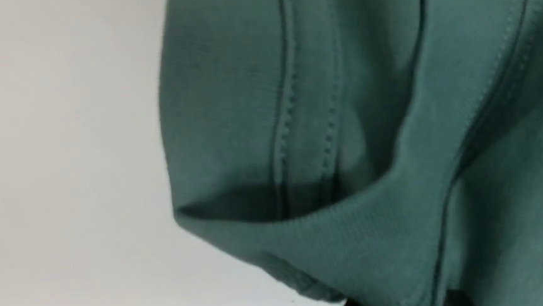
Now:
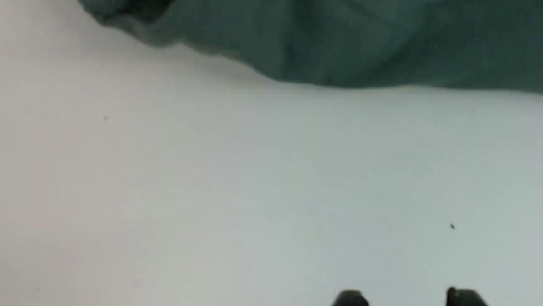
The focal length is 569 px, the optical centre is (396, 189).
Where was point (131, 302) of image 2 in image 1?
out of view
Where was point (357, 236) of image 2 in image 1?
out of view
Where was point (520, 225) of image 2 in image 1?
out of view
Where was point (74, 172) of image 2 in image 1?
out of view
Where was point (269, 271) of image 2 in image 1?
out of view
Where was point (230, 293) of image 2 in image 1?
out of view
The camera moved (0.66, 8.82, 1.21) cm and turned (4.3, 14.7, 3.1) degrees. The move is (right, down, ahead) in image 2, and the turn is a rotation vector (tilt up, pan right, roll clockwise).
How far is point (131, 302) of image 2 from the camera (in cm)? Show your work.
In image 1: out of view, so can't triangulate
Depth ≈ 21.6 cm
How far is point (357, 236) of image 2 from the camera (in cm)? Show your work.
In image 1: out of view, so can't triangulate
Depth ≈ 19.8 cm
